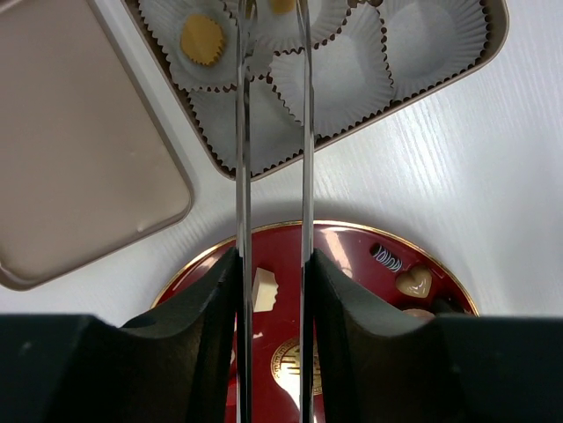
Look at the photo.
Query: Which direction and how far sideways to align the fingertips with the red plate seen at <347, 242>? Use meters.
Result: right: 0.056 meters
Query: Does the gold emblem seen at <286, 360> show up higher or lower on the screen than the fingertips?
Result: lower
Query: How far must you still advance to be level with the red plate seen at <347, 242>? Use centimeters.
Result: 7.9 centimeters
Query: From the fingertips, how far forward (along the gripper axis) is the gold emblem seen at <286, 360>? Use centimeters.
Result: 1.7 centimeters
